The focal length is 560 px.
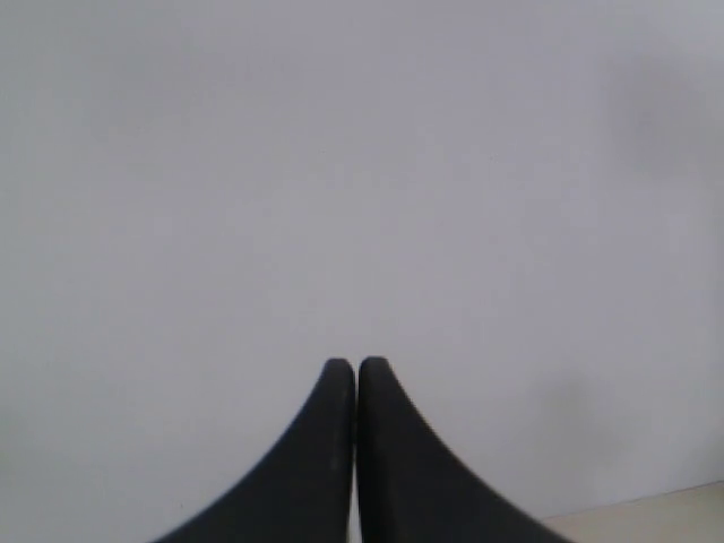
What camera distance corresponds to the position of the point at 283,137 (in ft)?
2.209

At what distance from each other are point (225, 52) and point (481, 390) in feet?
1.725

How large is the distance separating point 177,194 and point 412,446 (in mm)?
609

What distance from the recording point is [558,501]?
29.41 inches

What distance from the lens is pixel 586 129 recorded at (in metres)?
0.757

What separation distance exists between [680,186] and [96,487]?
2.733 feet

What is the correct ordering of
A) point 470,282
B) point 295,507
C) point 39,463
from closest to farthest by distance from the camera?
point 295,507, point 39,463, point 470,282

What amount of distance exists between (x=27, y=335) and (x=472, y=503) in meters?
0.657

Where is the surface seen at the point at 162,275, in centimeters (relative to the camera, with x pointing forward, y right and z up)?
(64.1, -22.1, -4.0)

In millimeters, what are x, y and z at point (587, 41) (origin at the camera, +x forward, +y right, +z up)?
(758, 311, 267)

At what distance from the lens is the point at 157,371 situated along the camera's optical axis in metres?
0.637

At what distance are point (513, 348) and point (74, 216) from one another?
556mm

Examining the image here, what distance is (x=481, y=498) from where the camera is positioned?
0.070m

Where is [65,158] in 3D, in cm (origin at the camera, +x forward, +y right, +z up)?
(62.0, -32.0, 8.9)

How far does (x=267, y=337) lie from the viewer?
2.187 feet

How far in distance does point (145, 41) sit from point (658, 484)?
87.5 centimetres

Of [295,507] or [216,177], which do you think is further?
[216,177]

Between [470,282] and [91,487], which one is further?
[470,282]

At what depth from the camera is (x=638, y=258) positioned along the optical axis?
77.4cm

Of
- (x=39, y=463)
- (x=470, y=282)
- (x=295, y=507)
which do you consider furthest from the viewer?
(x=470, y=282)

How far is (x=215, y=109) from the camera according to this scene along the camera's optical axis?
2.154ft

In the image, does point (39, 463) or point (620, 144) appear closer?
point (39, 463)

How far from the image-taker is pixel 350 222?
0.690 metres
